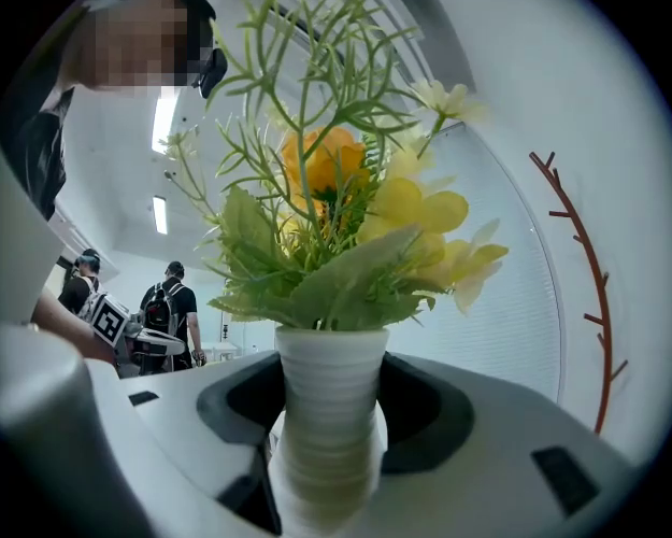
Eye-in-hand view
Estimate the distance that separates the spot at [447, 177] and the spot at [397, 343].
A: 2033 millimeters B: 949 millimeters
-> B
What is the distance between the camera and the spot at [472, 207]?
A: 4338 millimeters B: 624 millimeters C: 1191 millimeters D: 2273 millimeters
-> B
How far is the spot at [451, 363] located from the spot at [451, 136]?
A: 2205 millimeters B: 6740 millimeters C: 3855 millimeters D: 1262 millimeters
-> D
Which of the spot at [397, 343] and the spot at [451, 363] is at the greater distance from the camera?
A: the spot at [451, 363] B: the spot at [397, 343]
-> B
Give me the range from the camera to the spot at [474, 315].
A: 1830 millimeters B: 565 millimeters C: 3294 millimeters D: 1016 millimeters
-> B
